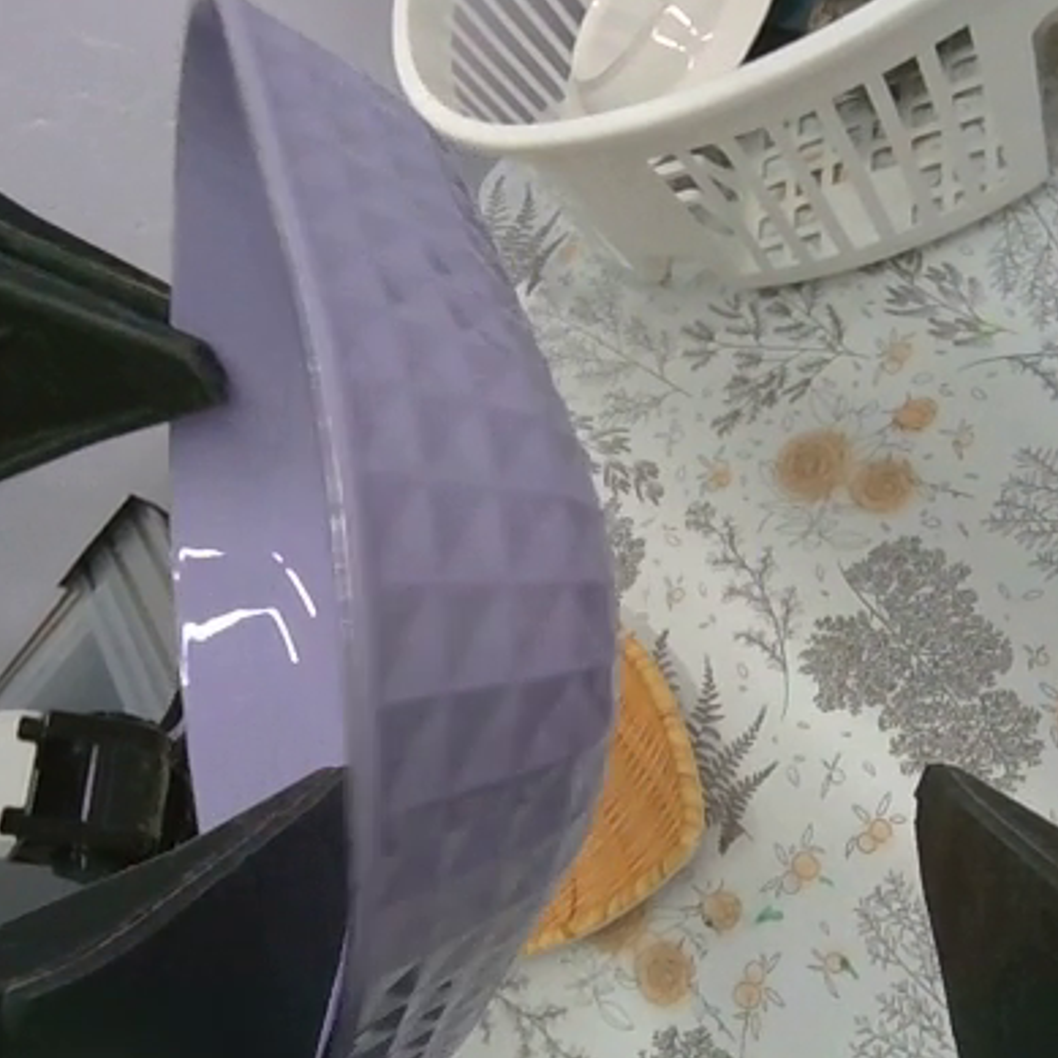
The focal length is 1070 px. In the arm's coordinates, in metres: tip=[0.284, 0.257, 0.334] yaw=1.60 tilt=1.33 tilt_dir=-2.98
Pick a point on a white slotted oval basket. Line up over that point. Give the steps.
White slotted oval basket: pixel (866, 123)
Going straight down, the gripper lands at: (638, 788)
Error right in the picture ≈ -0.005 m (as if seen from straight overhead; perspective puts the point's pixel right of the landing spot)
Error up in the picture ≈ 0.350 m
Picture right, in the arm's axes = (cos(yaw), sin(yaw)) = (cos(1.60), sin(1.60)) = (-0.029, 1.000)
Picture up, in the arm's axes = (-sin(yaw), cos(yaw)) = (-1.000, -0.029)
Move = error right × picture right + error up × picture up = -0.005 × (-0.029, 1.000) + 0.350 × (-1.000, -0.029) = (-0.350, -0.015) m
New position = tip + move = (0.284, 0.257) + (-0.350, -0.015) = (-0.066, 0.242) m
Length of the move = √((-0.350)² + (-0.015)²) = 0.350 m
Lined up before the move (within 0.02 m)? 0.350 ≥ 0.02, so no
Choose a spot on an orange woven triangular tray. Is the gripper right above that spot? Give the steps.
Orange woven triangular tray: pixel (635, 803)
Going straight down, the gripper lands at: (638, 788)
Error right in the picture ≈ -0.167 m
Error up in the picture ≈ 0.095 m
Picture right, in the arm's axes = (cos(yaw), sin(yaw)) = (cos(1.60), sin(1.60)) = (-0.029, 1.000)
Picture up, in the arm's axes = (-sin(yaw), cos(yaw)) = (-1.000, -0.029)
Move = error right × picture right + error up × picture up = -0.167 × (-0.029, 1.000) + 0.095 × (-1.000, -0.029) = (-0.090, -0.170) m
New position = tip + move = (0.284, 0.257) + (-0.090, -0.170) = (0.194, 0.087) m
Length of the move = √((-0.090)² + (-0.170)²) = 0.192 m
Lined up (within 0.02 m)? 0.192 ≥ 0.02, so no
